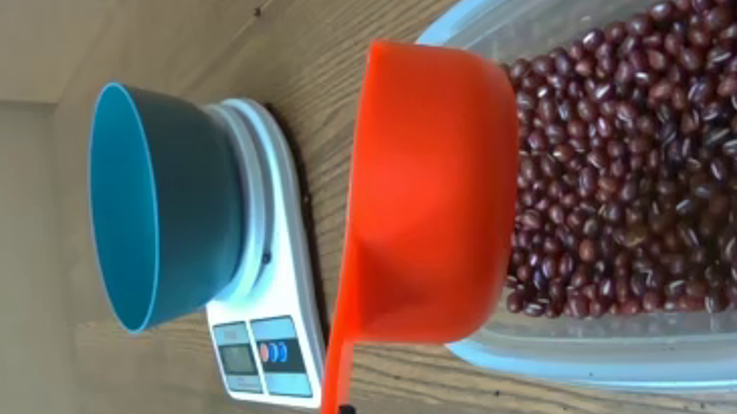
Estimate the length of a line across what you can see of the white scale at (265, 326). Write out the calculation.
Physical size ≈ 21.5 cm
Edge pixels: (229, 99), (277, 402)
Size in pixels = √((277 - 229)² + (402 - 99)²) = 307 px
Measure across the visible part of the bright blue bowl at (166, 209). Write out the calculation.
Physical size ≈ 13.9 cm
Edge pixels: (166, 95), (166, 320)
Size in pixels = 320 - 95 = 225 px
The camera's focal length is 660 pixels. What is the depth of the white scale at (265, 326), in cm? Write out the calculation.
Distance = focal length × physical size / size in pixels = 660 × 21.5 / 307 = 46.2 cm
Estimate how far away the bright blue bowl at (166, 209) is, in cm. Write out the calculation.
Distance = focal length × physical size / size in pixels = 660 × 13.9 / 225 = 40.8 cm
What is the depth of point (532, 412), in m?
0.289
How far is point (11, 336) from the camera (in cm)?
111.0
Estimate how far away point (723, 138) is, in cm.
18.4
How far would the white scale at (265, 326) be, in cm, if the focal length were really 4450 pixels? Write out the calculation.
Distance = focal length × physical size / size in pixels = 4450 × 21.5 / 307 = 311.6 cm
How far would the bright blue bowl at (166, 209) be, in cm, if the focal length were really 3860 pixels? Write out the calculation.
Distance = focal length × physical size / size in pixels = 3860 × 13.9 / 225 = 238.5 cm
